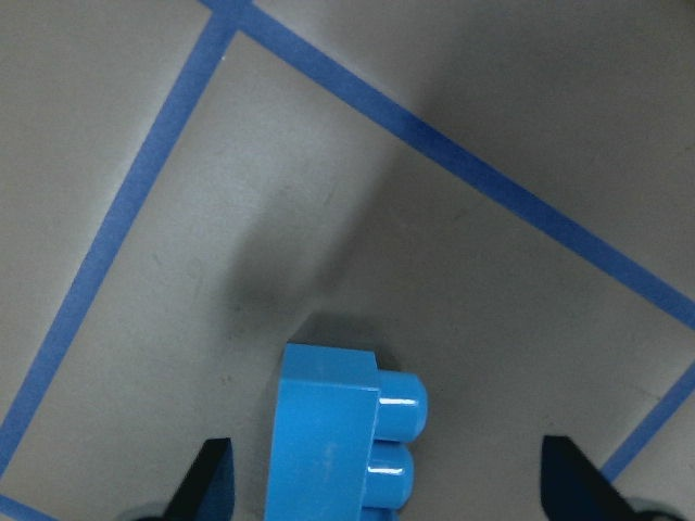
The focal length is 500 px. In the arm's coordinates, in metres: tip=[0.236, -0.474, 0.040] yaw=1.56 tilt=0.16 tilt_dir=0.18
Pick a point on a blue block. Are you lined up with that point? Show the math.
Blue block: pixel (345, 413)
Where the gripper would land: (383, 404)
Error right in the picture ~ -0.014 m
Error up in the picture ~ 0.002 m
Picture right, in the arm's axes = (cos(yaw), sin(yaw)) = (cos(1.56), sin(1.56)) = (0.011, 1.000)
Picture up, in the arm's axes = (-sin(yaw), cos(yaw)) = (-1.000, 0.011)
Move = error right * picture right + error up * picture up = -0.014 * (0.011, 1.000) + 0.002 * (-1.000, 0.011) = (-0.002, -0.014) m
Target = tip + move = (0.236, -0.474) + (-0.002, -0.014) = (0.234, -0.488) m
Length of the move = sqrt((-0.002)**2 + (-0.014)**2) = 0.014 m
Lined up (within 0.02 m)? 0.014 < 0.02, so yes
